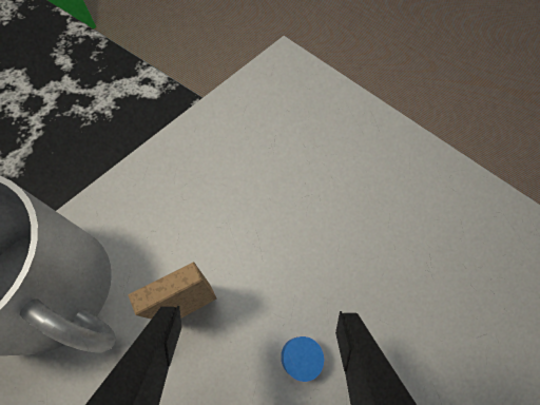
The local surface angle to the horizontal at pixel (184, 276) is 0 deg.
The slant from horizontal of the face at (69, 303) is 90 deg.
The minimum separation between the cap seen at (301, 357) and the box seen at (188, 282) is 2.3 in.
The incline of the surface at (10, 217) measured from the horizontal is 90 deg.
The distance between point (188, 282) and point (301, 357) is 3.6 in.
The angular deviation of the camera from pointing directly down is 24 deg.
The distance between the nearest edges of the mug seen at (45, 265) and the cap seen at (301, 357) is 4.0 in.
